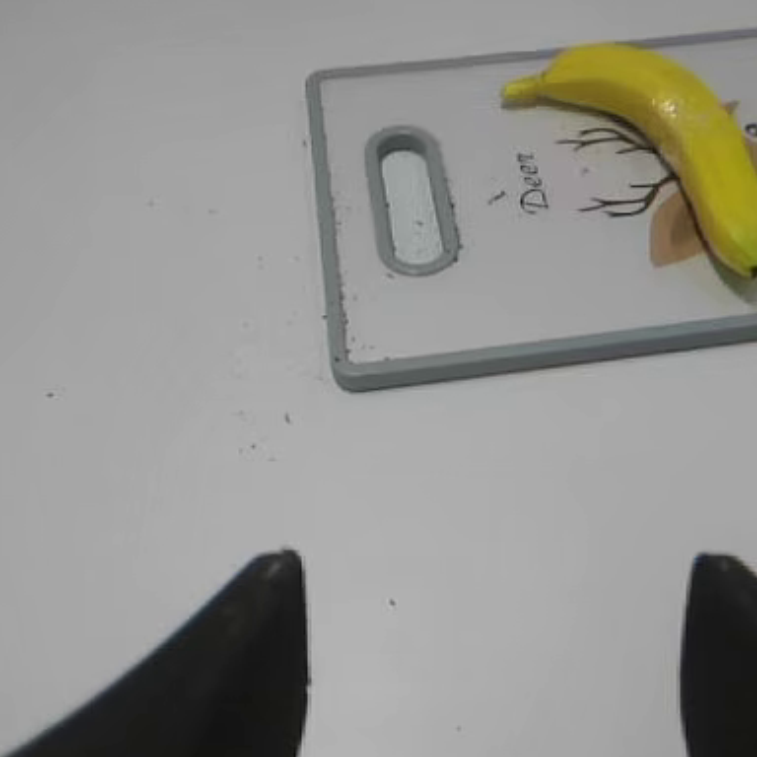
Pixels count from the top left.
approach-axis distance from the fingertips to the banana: 424 millimetres
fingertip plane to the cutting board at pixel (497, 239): 370 millimetres
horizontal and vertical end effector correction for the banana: Right by 77 millimetres, up by 36 millimetres
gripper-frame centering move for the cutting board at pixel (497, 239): Right by 6 millimetres, down by 34 millimetres
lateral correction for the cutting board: Right by 6 millimetres
